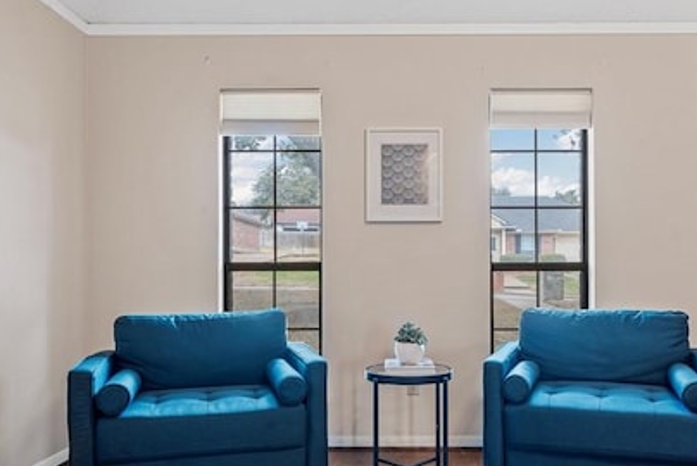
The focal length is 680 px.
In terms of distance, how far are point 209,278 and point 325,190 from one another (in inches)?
35.7

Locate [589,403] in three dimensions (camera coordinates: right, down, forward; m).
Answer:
(1.09, 0.77, 2.97)

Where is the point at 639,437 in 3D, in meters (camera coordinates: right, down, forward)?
(1.26, 0.88, 2.80)

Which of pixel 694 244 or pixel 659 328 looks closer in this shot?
pixel 659 328

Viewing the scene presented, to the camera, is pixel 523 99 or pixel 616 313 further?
pixel 523 99

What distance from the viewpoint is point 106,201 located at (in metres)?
4.38

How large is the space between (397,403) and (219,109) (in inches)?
84.1

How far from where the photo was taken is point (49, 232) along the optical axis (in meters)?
3.97

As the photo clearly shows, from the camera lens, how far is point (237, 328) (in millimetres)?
3627

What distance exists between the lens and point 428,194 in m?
4.20

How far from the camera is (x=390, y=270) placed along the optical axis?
4.21m

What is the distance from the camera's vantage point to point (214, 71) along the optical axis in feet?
14.4

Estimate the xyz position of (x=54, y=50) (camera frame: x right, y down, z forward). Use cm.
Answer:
(-166, -103, 408)

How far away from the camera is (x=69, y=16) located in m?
4.23

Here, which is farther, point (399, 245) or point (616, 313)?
point (399, 245)

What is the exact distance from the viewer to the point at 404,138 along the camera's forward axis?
13.9 ft

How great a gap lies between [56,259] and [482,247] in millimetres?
2499

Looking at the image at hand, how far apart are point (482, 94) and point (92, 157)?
2.46 meters

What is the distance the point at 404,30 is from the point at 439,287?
161cm

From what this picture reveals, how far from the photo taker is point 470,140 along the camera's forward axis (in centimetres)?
421

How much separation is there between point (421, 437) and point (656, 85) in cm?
263
